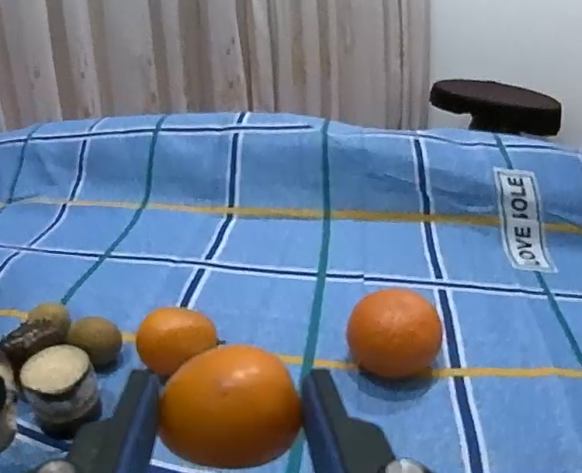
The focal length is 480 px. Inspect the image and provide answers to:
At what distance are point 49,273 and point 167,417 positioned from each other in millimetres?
237

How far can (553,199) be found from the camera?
33.6cm

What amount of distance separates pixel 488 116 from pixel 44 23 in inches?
66.13

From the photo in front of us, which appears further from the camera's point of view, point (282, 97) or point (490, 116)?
point (490, 116)

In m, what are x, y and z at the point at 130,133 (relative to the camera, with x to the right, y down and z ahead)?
(-0.148, -0.098, 0.422)

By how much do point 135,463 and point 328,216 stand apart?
296 millimetres

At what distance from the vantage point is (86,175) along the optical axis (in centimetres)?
41.7

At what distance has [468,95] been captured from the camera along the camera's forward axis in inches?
73.74

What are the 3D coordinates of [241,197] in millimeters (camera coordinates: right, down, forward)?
(-40, -32, 384)

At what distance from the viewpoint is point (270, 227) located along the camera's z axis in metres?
0.358

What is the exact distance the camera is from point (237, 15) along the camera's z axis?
136.8cm

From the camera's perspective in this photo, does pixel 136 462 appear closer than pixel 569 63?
Yes

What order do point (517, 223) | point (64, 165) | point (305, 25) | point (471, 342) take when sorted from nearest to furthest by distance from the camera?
1. point (471, 342)
2. point (517, 223)
3. point (64, 165)
4. point (305, 25)

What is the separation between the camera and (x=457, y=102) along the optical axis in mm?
1892

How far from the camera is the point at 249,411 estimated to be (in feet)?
0.348

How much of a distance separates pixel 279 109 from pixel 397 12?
3.085 feet

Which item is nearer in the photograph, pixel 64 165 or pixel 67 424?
pixel 67 424

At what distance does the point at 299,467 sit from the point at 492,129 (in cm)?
196.9

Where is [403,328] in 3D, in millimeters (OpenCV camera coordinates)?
(52, 41, 209)

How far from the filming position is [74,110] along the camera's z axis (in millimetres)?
1128

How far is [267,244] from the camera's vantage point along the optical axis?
337 millimetres

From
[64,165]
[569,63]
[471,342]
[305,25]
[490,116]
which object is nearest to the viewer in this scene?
[471,342]

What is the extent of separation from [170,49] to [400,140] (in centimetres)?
111.6
